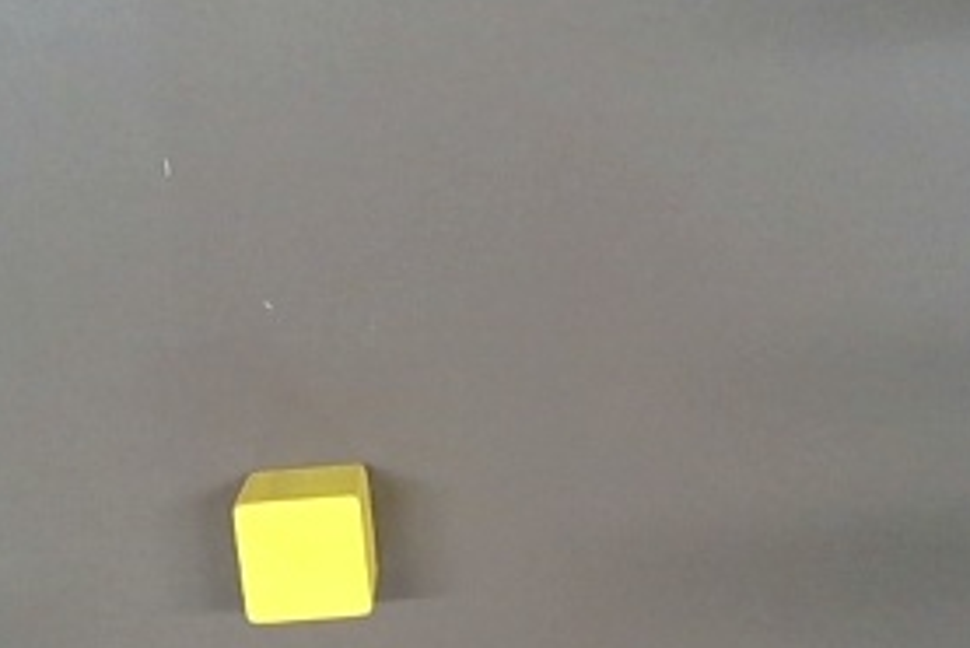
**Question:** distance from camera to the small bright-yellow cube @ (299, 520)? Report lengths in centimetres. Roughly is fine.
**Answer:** 51 centimetres

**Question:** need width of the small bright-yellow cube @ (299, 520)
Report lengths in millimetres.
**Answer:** 51 millimetres

